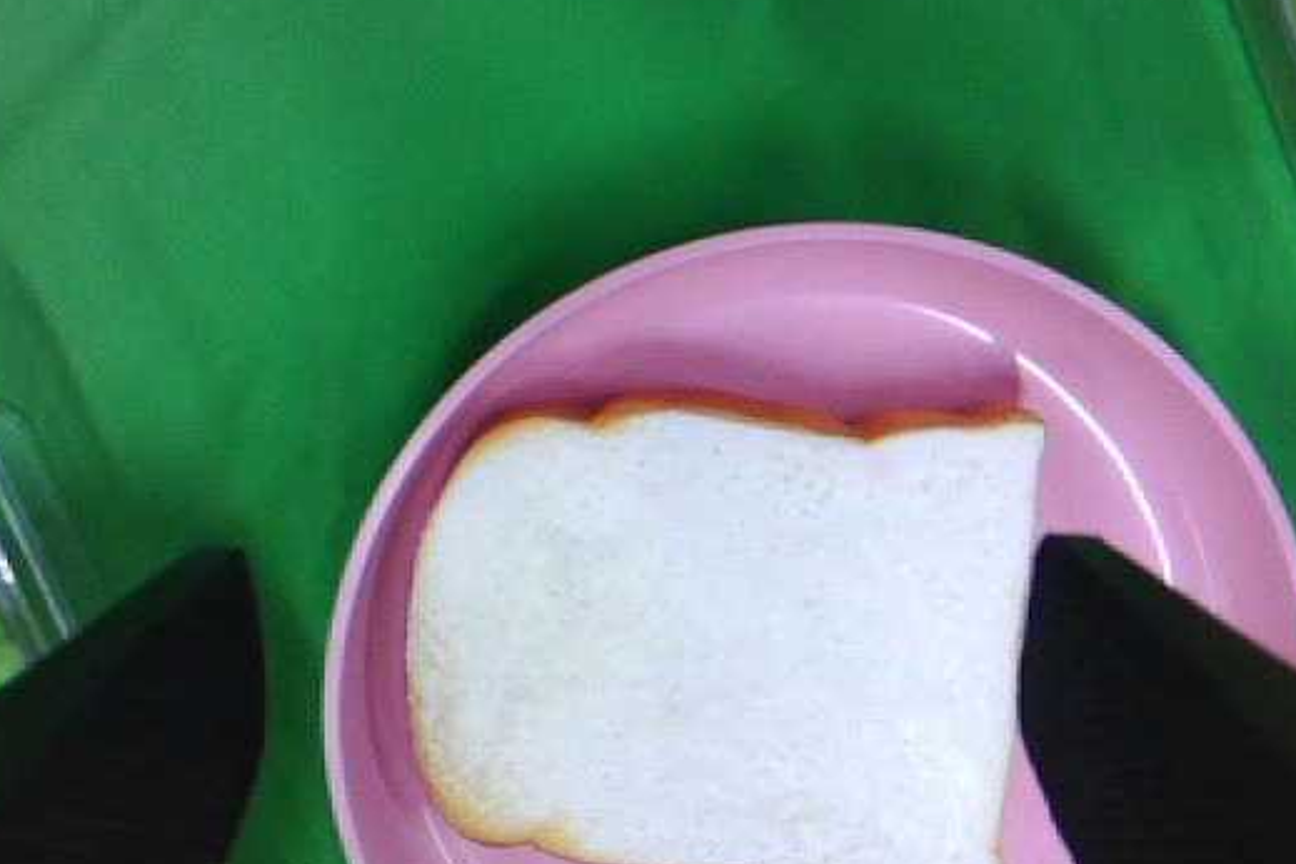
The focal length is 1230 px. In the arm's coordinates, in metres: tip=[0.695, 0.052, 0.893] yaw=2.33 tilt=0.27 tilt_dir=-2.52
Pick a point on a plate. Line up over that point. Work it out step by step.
Plate: pixel (852, 320)
Going straight down, the gripper lands at: (601, 389)
Offset right in the image ≈ 0.055 m
Offset up in the image ≈ 0.015 m
Image right, in the arm's axes = (cos(yaw), sin(yaw)) = (cos(2.33), sin(2.33)) = (-0.688, 0.725)
Image up, in the arm's axes = (-sin(yaw), cos(yaw)) = (-0.725, -0.688)
Move = offset right × image right + offset up × image up = 0.055 × (-0.688, 0.725) + 0.015 × (-0.725, -0.688) = (-0.049, 0.030) m
Goal = tip + move = (0.695, 0.052) + (-0.049, 0.030) = (0.646, 0.082) m
Distance to move = √((-0.049)² + 0.030²) = 0.057 m
Lined up already (within 0.02 m)? 0.057 ≥ 0.02, so no
